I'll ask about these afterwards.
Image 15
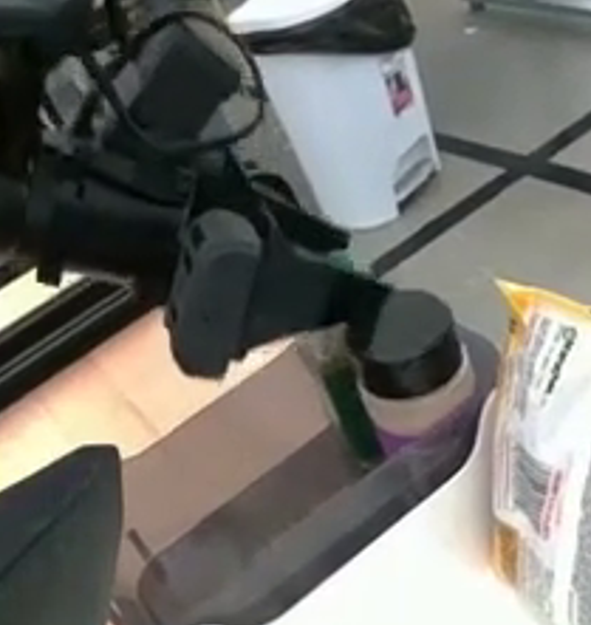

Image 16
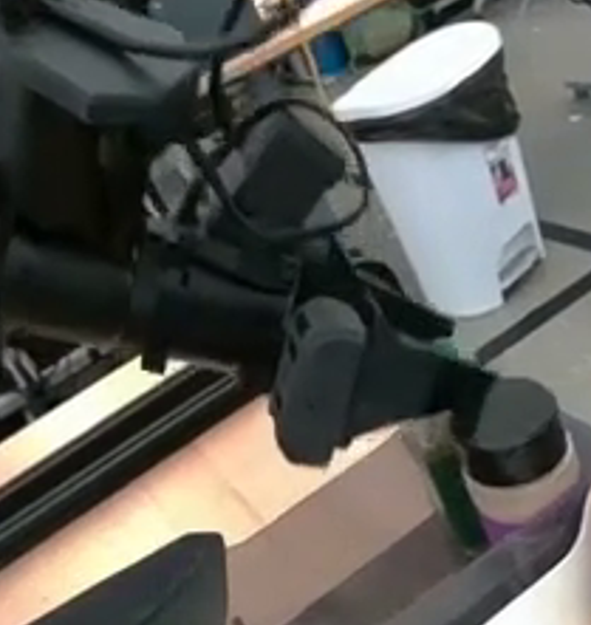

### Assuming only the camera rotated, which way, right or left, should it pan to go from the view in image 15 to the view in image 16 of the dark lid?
left

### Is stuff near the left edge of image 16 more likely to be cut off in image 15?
yes

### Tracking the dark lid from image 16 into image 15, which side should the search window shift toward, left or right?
left

